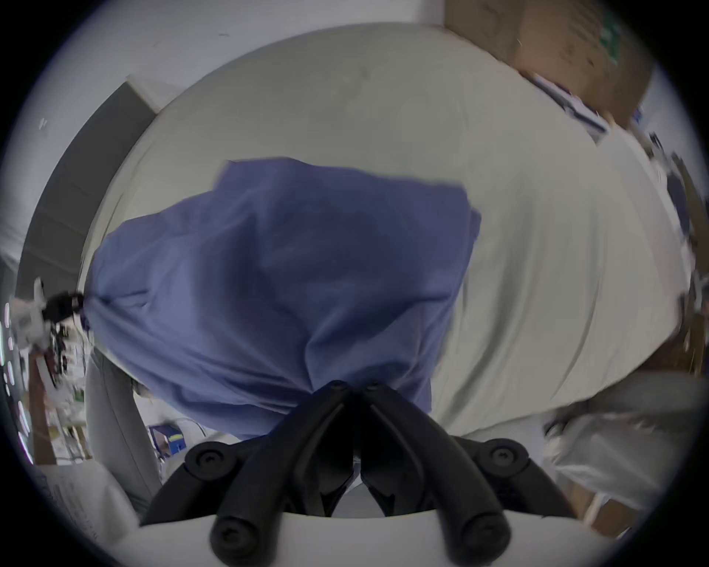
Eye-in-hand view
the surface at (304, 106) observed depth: 17 cm
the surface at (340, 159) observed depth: 14 cm
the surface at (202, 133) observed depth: 20 cm
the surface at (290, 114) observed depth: 17 cm
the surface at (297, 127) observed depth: 16 cm
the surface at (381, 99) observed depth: 16 cm
